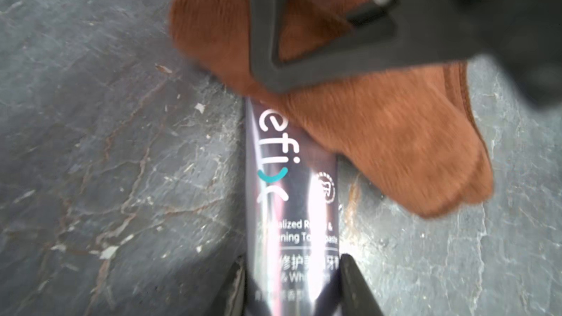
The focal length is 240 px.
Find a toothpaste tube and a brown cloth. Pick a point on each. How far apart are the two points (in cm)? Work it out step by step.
Toothpaste tube: pixel (291, 188), depth ≈ 8.8 cm
Brown cloth: pixel (390, 141), depth ≈ 9.9 cm
Difference across the image ≈ 4.4 cm
Depth difference = 9.9 - 8.8 = 1.1 cm
Total distance = √(difference across the image² + depth difference²) = √(4.4² + 1.1²) = 4.5 cm
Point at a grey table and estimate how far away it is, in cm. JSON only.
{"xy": [78, 155], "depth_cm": 9.4}
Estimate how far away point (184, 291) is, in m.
0.09
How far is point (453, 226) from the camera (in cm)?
13.5
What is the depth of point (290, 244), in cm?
8.2
